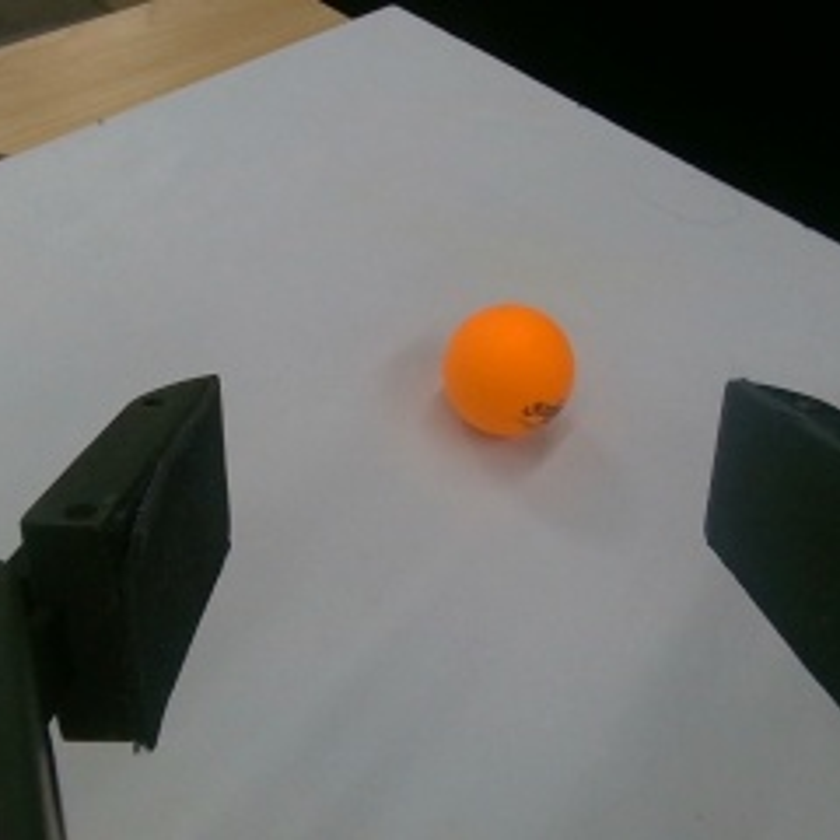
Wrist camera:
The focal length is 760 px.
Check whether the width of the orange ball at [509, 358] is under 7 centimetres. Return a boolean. True
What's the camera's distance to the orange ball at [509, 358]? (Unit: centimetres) 22.1 centimetres.
